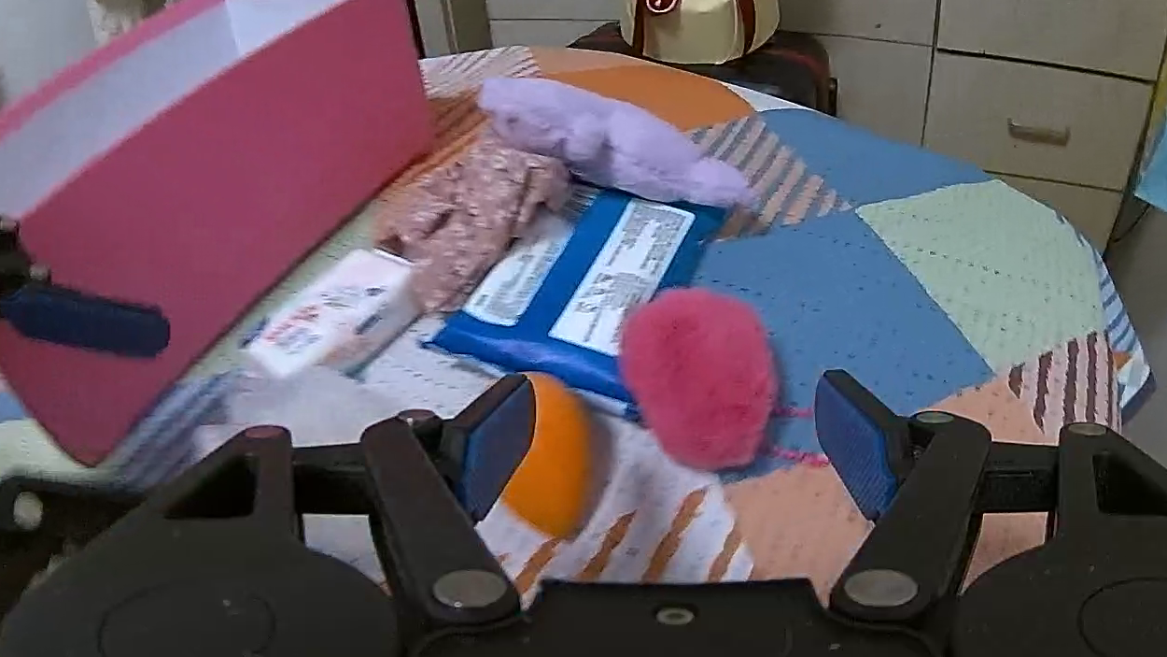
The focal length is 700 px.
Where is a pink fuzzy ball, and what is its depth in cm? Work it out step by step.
Pixel: (697, 356)
Endpoints: (684, 289), (714, 470)
Apparent size = √((714 - 684)² + (470 - 289)²) = 183 px
Actual size ≈ 5.9 cm
Distance = focal length × actual size / apparent size = 700 × 5.9 / 183 = 22.6 cm
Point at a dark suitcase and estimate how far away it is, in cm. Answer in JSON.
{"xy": [791, 65], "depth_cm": 82.5}
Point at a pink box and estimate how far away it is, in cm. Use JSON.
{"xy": [174, 171], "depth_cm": 24.1}
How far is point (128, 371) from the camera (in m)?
0.231
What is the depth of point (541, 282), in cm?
26.7
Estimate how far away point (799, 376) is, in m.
0.258
